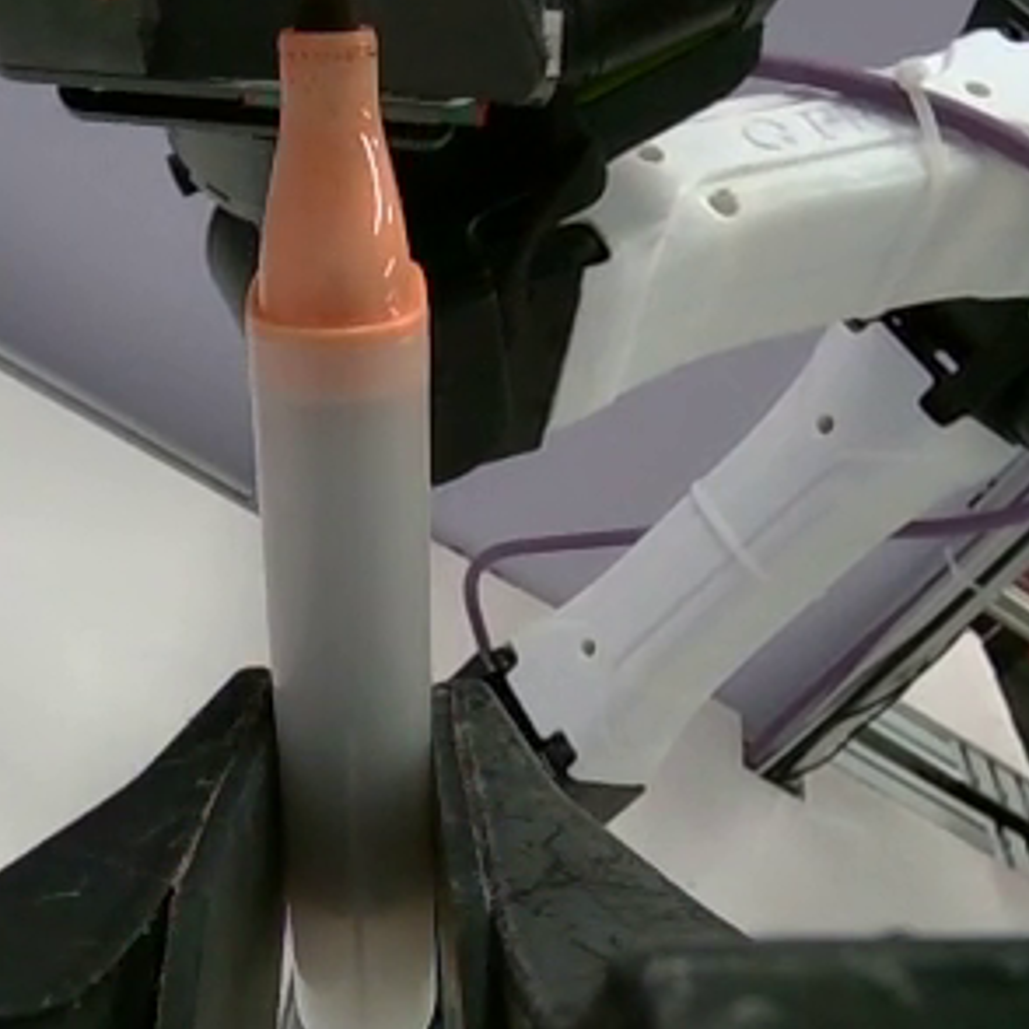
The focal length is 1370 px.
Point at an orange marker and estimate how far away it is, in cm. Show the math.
Location: (341, 313)
Edge pixels: (267, 557), (428, 550)
Apparent span = √((428 - 267)² + (557 - 550)²) = 161 px
True span ≈ 1.3 cm
Depth = focal length · true span / apparent span = 1370 · 1.3 / 161 = 11.1 cm
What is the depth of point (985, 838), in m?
0.99
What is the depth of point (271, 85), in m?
0.16
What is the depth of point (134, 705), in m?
0.63
